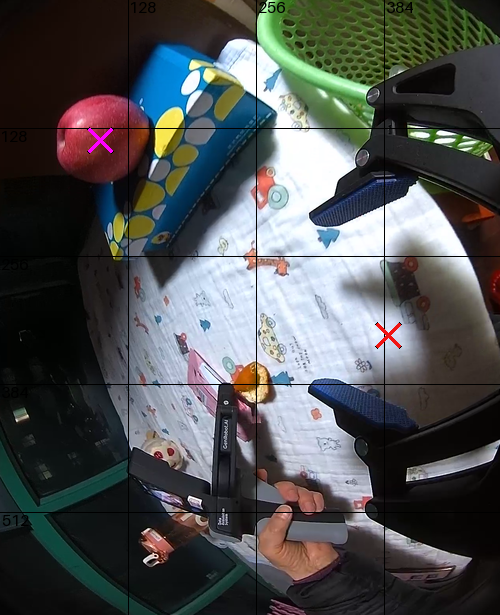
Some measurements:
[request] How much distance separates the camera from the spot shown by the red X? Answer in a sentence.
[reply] The estimated depth of the spot shown by the red X from the camera is 16.5 cm.
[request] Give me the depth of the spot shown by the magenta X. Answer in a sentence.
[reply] The z-distance from the camera to the spot shown by the magenta X is 12.0 cm.
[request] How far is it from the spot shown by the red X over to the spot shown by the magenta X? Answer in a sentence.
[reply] The 3D distance between the spot shown by the red X and the spot shown by the magenta X comes to 26.3 cm.
